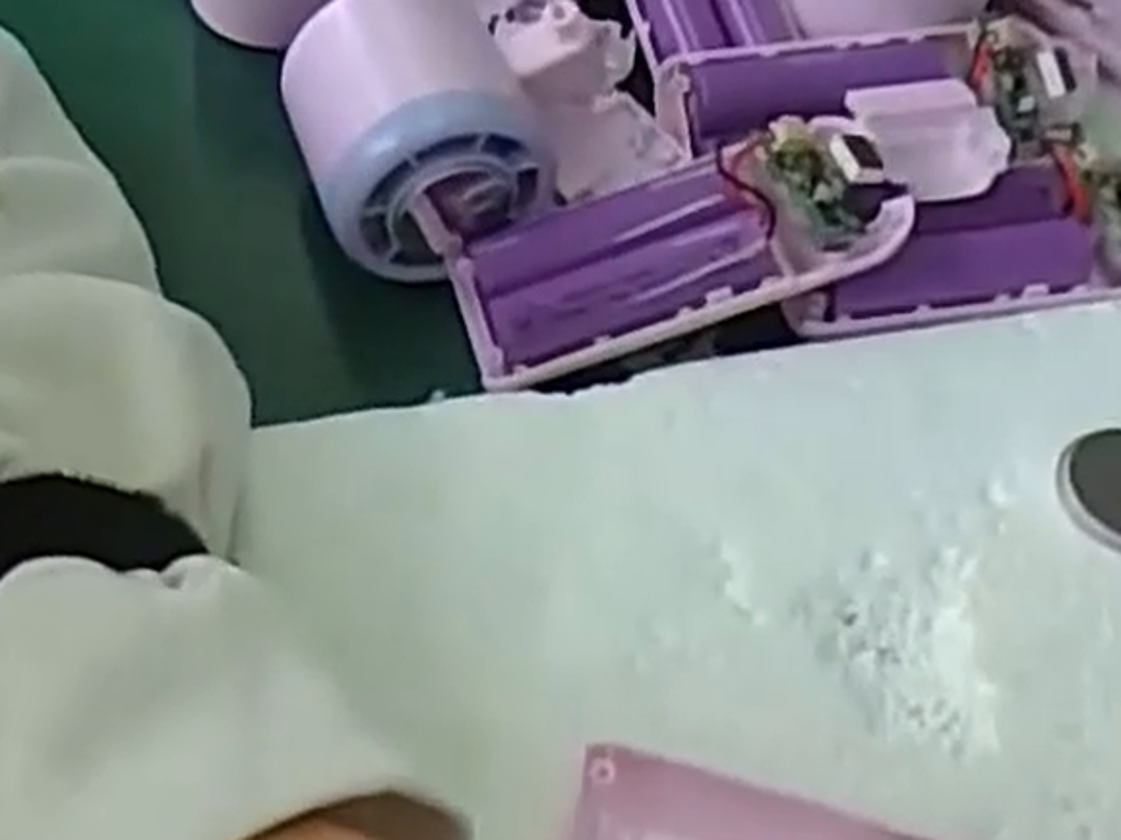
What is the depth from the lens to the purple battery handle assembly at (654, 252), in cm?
36.2
